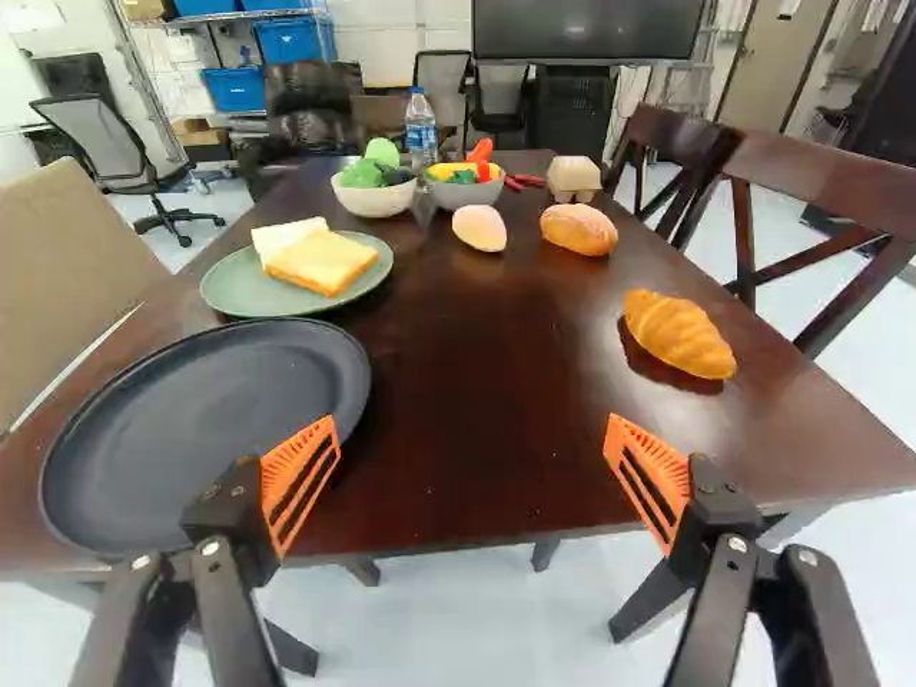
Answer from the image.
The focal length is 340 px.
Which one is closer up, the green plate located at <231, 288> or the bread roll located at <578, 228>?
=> the green plate
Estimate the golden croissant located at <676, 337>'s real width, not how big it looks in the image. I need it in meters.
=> 0.066 m
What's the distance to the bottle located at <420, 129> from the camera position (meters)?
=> 0.653 m
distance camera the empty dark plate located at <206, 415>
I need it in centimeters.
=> 29.3 cm
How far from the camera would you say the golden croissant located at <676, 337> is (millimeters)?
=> 340 mm
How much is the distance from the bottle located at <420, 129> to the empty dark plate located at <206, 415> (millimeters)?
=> 621 mm
